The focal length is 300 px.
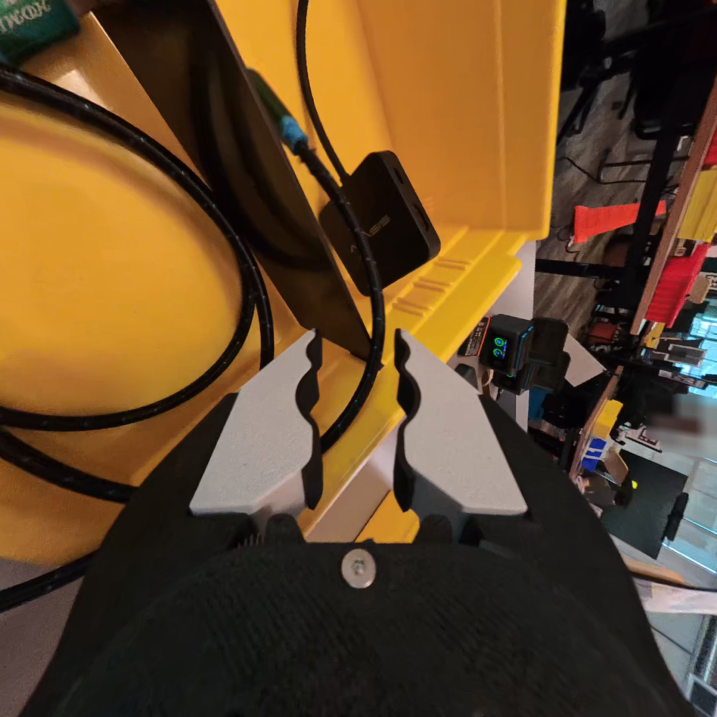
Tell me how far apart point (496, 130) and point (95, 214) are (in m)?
0.203

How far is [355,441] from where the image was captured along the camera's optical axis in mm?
142

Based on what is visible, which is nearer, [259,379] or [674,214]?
[259,379]

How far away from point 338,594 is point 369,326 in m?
0.151

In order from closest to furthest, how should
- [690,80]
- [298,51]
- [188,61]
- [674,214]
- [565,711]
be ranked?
[565,711], [188,61], [298,51], [690,80], [674,214]

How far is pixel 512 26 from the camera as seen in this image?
138 mm

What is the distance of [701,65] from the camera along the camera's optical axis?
932mm

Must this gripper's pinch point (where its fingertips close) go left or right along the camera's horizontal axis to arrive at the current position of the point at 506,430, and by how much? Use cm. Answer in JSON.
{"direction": "right", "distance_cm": 4.0}

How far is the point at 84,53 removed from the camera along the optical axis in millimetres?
107

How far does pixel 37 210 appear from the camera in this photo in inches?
4.44

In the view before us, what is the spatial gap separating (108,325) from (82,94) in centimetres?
8.7

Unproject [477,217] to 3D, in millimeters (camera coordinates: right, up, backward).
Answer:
(84, 99, -212)

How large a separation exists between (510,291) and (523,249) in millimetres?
59

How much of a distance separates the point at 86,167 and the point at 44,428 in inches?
4.24

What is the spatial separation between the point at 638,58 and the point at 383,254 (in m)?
1.954

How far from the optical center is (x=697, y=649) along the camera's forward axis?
166.20 inches

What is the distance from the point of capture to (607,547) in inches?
2.22

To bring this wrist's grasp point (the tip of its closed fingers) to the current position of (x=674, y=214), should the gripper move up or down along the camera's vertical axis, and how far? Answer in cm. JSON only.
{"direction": "up", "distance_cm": 52.1}

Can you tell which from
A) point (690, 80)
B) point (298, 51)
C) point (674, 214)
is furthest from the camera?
point (674, 214)

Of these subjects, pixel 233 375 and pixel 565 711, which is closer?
pixel 565 711

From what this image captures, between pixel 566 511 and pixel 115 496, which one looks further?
pixel 115 496

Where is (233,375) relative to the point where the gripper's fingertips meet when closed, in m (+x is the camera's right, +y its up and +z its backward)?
(-0.078, -0.025, -0.035)

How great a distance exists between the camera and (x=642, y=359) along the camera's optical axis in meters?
3.573

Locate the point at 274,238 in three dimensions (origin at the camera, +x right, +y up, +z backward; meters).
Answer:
(-0.038, 0.054, -0.135)

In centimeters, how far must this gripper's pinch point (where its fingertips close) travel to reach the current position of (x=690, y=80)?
158.8

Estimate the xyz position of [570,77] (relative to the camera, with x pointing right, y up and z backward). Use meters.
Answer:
(0.954, 1.268, -1.357)

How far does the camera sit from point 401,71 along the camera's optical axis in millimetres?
176
